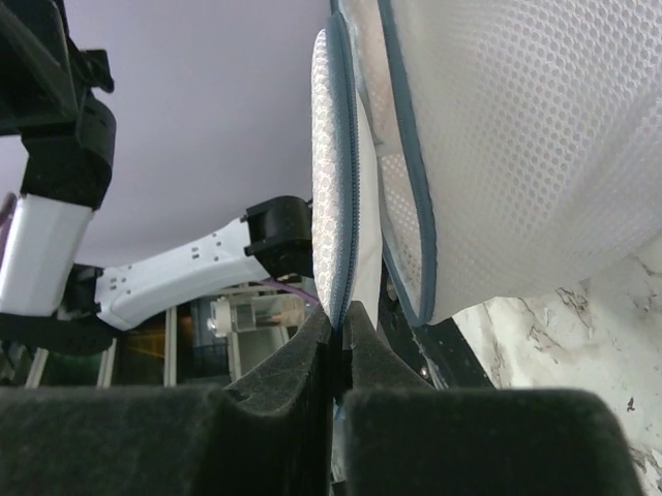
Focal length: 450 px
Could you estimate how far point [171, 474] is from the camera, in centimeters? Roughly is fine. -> 3 centimeters
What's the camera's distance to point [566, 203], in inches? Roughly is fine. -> 6 inches
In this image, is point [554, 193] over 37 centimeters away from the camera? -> no
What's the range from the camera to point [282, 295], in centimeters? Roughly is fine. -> 94 centimeters
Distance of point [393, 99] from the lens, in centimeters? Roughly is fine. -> 14 centimeters
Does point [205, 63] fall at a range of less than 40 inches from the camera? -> yes
